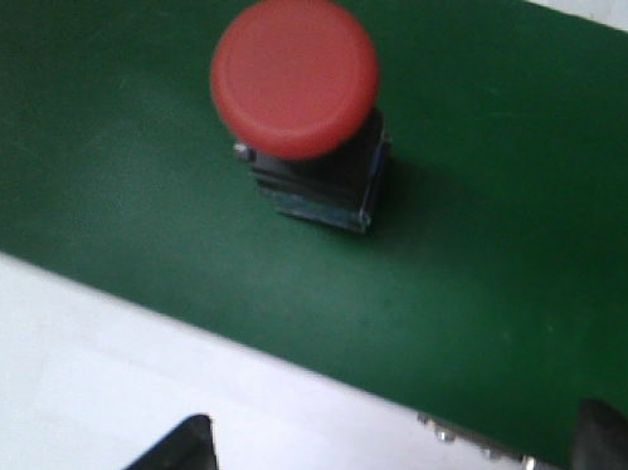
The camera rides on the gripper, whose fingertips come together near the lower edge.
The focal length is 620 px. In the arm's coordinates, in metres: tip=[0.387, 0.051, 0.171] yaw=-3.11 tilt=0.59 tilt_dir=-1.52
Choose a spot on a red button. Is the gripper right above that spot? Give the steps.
Red button: at (295, 74)
Going straight down, the gripper lands at: (408, 444)
Error right in the picture: about -0.023 m
Error up in the picture: about 0.082 m
Picture right, in the arm's axes = (cos(yaw), sin(yaw)) = (cos(-3.11), sin(-3.11)) = (-1.000, -0.032)
Picture up, in the arm's axes = (-sin(yaw), cos(yaw)) = (0.032, -1.000)
Move = error right * picture right + error up * picture up = -0.023 * (-1.000, -0.032) + 0.082 * (0.032, -1.000) = (0.026, -0.081) m
Goal = tip + move = (0.387, 0.051) + (0.026, -0.081) = (0.413, -0.030) m
Distance to move = sqrt(0.026^2 + (-0.081)^2) = 0.085 m
Lined up (within 0.02 m)? 0.085 >= 0.02, so no
